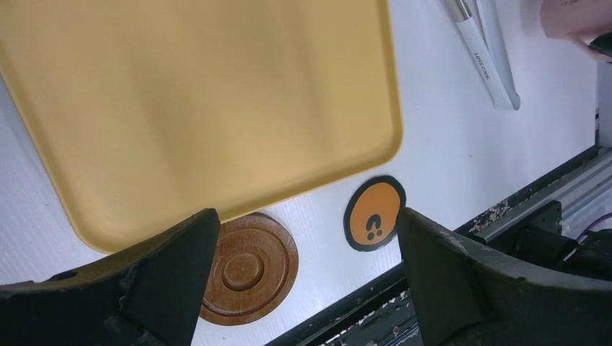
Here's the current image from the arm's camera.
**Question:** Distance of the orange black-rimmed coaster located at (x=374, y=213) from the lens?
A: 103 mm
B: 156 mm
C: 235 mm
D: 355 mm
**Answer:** D

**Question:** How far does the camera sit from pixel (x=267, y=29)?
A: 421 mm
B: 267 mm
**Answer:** B

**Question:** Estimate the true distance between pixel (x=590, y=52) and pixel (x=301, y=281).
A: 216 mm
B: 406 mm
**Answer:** B

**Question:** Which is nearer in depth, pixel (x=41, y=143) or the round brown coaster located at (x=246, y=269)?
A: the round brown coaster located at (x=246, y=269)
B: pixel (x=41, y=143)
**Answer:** B

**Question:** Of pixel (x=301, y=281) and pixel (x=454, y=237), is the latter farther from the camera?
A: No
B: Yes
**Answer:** A

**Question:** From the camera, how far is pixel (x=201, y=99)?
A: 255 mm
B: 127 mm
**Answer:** A

